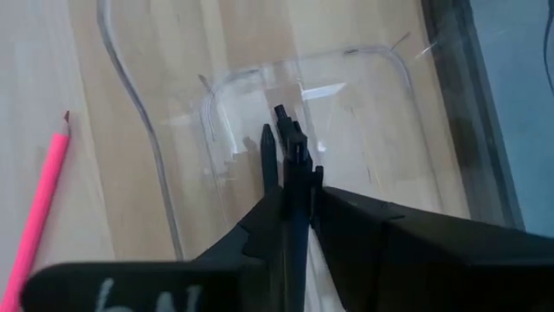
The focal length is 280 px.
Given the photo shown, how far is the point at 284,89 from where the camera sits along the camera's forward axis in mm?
191

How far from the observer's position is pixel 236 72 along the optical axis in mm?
189

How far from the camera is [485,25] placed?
19.0 cm

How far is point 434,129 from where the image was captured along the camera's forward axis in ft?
0.652

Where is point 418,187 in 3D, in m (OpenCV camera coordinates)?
(0.099, 0.024, 0.195)

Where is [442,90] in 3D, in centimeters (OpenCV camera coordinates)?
(12.0, -4.6, 20.1)

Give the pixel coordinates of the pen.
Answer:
(286, 142)

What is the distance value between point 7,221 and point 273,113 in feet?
0.588

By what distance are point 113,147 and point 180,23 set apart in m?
0.094

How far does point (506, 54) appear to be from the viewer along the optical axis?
0.624 feet

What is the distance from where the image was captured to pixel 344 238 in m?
0.079

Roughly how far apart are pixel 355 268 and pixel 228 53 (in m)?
0.162

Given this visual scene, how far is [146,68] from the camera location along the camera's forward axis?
0.604 feet

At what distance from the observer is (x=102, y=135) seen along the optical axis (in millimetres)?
179

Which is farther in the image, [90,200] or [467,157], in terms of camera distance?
[467,157]

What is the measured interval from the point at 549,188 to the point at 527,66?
0.085 m
